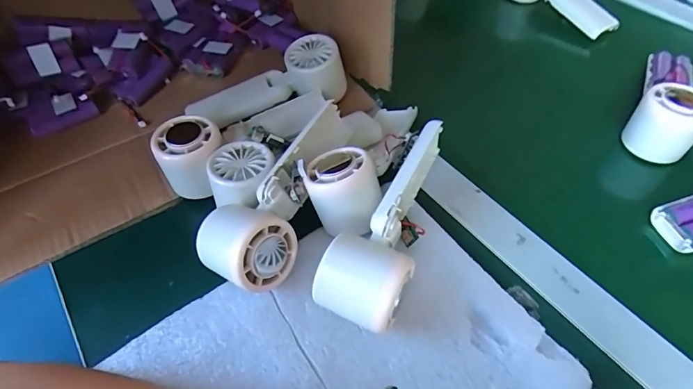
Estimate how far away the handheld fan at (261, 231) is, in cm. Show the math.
Endpoints: (200, 261), (339, 130)
Real size ≈ 15.1 cm
Size in the image = √((339 − 200)² + (261 − 130)²) = 191 px
Focal length ≈ 430 px
Depth = focal length × real size ÷ size in the image = 430 × 15.1 ÷ 191 = 34.0 cm
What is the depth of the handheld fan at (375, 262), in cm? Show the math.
Endpoints: (441, 120), (346, 320)
Real size ≈ 16.7 cm
Size in the image = √((441 − 346)² + (320 − 120)²) = 221 px
Depth = focal length × real size ÷ size in the image = 430 × 16.7 ÷ 221 = 32.5 cm
